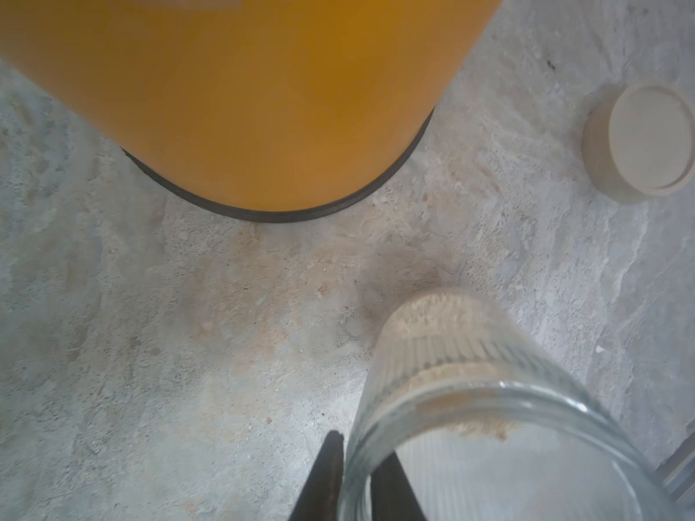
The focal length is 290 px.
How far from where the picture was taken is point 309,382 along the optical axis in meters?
0.19

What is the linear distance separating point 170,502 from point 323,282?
155 millimetres

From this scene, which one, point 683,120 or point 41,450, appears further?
point 683,120

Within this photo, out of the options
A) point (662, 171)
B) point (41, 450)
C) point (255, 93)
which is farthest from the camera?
point (662, 171)

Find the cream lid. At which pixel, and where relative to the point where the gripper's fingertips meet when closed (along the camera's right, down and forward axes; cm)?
[644, 142], offset (21.0, -13.4, 11.1)

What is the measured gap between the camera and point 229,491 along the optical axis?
0.18 meters

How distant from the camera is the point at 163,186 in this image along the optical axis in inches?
7.24

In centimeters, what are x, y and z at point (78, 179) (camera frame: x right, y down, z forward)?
(-15.9, -4.5, 18.2)

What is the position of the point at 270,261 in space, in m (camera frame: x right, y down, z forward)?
(-0.049, 0.001, 0.189)

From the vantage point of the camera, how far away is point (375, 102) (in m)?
0.10

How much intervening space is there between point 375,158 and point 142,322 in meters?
0.16

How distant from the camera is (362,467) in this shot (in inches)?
2.86

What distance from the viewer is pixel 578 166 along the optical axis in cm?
21.4

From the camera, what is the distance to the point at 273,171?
0.13m

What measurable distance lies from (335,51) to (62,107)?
200mm

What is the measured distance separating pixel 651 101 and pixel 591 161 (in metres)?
0.06

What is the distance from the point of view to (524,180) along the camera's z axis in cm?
20.9

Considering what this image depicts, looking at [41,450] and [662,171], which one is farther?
[662,171]
